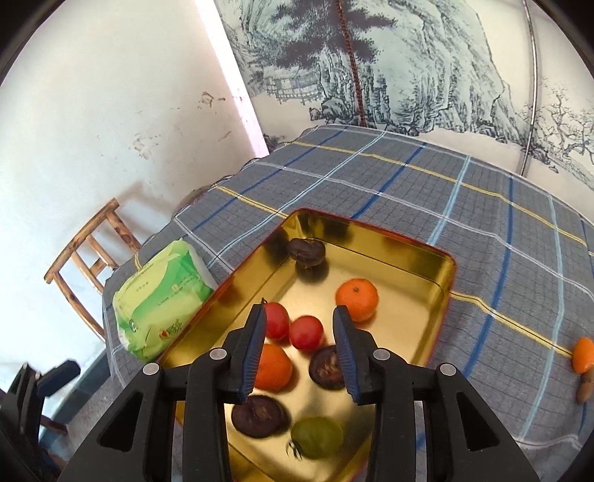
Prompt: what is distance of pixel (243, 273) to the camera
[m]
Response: 0.216 m

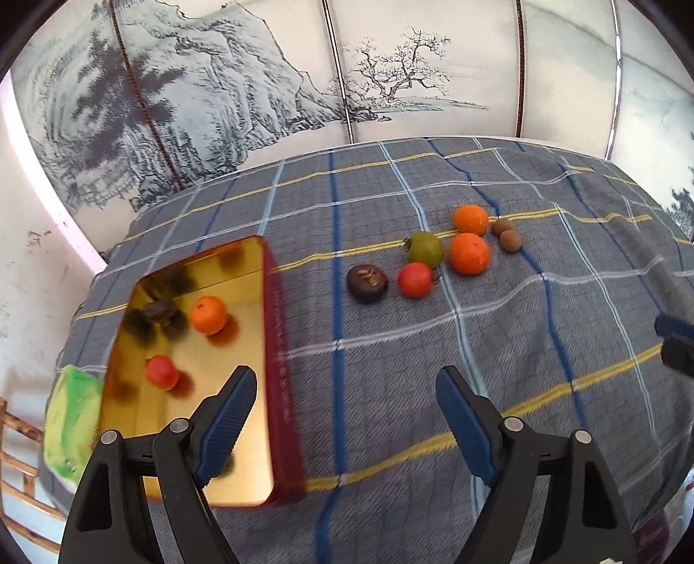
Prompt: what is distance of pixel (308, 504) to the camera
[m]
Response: 0.135 m

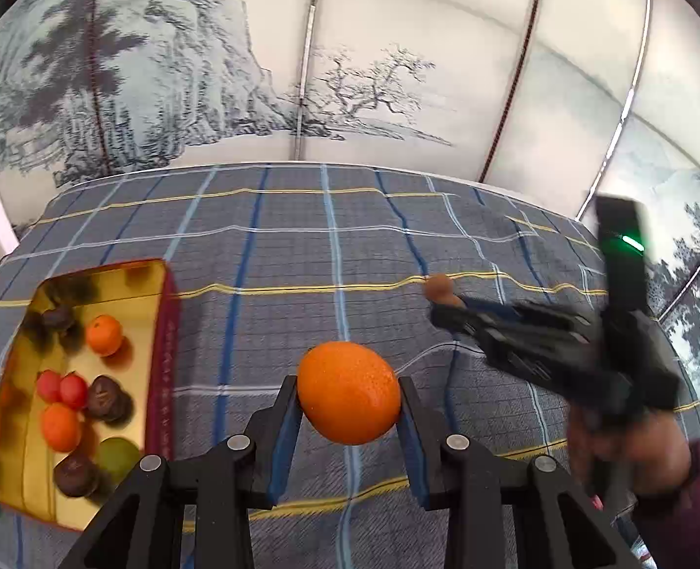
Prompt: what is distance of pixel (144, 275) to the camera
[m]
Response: 0.248 m

